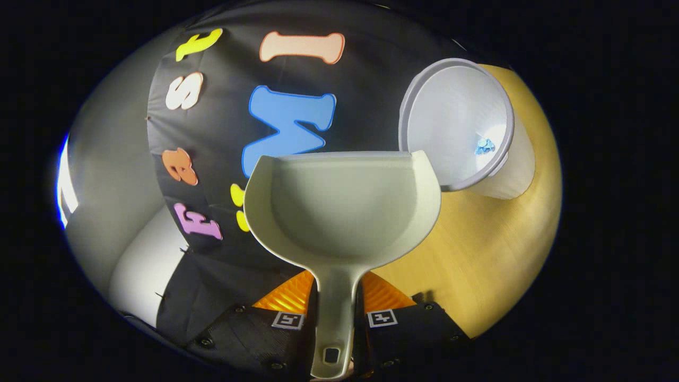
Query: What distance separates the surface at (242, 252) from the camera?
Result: ~31.9 inches
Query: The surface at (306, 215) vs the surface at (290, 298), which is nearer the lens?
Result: the surface at (290, 298)
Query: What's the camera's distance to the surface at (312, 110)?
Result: ~18.8 inches
